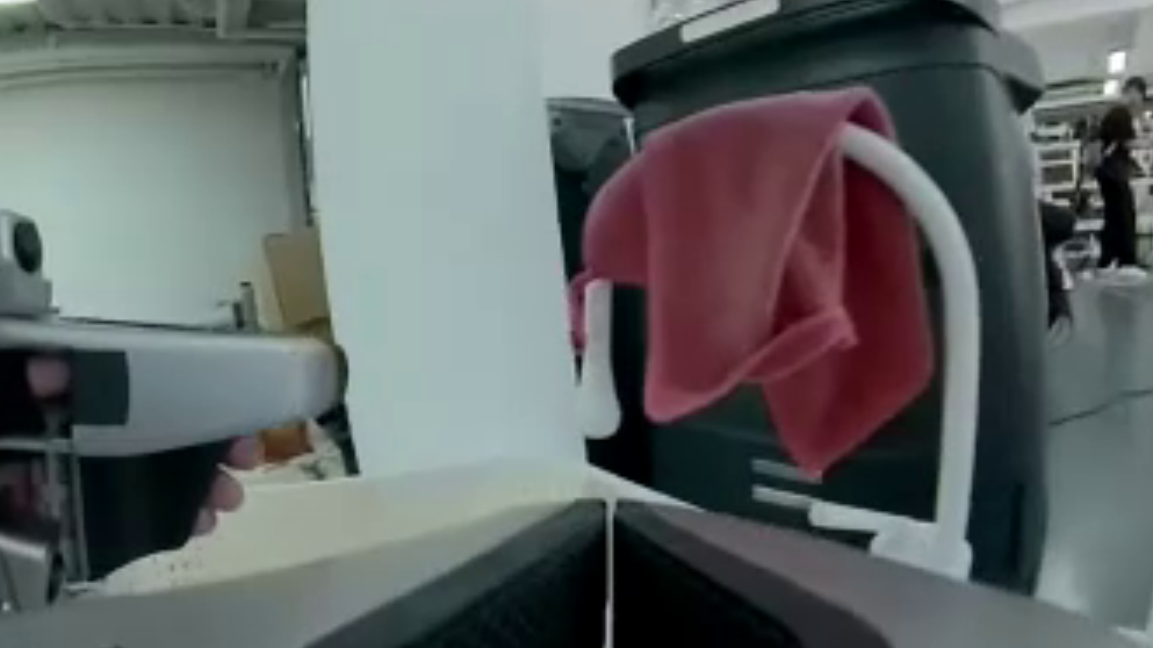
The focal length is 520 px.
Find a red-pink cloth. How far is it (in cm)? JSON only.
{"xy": [775, 263], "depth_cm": 22.2}
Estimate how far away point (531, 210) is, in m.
0.622
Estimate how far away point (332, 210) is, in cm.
61.6
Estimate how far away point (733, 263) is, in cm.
23.5
